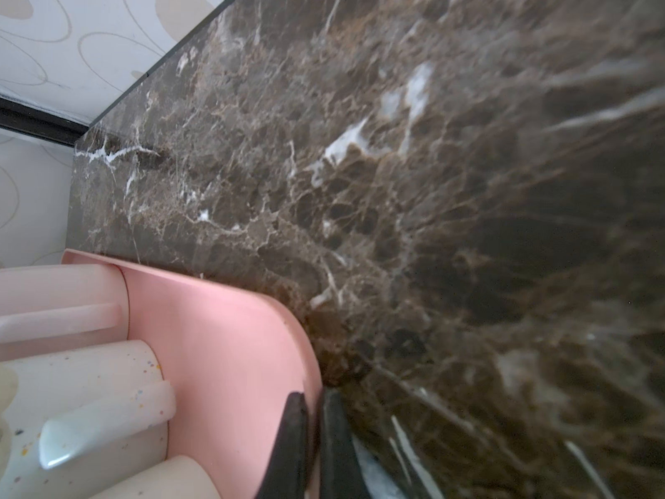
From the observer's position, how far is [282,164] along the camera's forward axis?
122 millimetres

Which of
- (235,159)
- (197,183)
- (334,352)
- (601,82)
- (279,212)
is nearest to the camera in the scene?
(601,82)

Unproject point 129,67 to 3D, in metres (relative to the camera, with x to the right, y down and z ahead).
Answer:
(-0.207, -0.173, 0.267)

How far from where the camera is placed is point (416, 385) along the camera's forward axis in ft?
0.279

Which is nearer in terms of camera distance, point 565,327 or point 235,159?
point 565,327

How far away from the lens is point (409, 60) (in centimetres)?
9.2

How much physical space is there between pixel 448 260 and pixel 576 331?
3.0 centimetres

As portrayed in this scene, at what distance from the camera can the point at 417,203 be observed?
0.288 feet

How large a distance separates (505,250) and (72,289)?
0.247 metres

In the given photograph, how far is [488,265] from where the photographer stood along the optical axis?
0.076 m

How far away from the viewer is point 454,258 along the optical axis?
0.081 m

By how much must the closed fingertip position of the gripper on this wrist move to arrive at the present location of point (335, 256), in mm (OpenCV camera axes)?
(9, -47, 9)

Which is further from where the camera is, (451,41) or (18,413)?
(18,413)

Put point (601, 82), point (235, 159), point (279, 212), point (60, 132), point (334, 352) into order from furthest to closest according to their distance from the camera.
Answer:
point (60, 132) → point (235, 159) → point (279, 212) → point (334, 352) → point (601, 82)

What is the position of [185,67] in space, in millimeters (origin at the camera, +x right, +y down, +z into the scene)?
(-100, -115, 182)

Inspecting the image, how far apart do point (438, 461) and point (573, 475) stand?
2.9cm

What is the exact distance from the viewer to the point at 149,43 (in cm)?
23.7

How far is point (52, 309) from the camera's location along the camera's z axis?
0.165m

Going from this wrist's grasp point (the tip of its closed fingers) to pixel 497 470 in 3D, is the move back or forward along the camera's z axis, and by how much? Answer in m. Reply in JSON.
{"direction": "back", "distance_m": 0.022}

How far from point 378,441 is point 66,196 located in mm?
540

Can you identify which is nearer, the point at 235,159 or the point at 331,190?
the point at 331,190

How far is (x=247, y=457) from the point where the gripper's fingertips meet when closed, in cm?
5.4

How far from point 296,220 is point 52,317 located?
17.4cm

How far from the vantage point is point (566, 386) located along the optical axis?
0.067 meters

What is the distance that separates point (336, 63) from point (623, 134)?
0.088 m

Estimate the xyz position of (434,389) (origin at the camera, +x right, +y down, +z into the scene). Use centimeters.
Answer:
(2.9, 3.7, 8.2)

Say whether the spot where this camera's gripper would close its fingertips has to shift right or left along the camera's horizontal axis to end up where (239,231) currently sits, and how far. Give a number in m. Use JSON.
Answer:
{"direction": "left", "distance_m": 0.039}
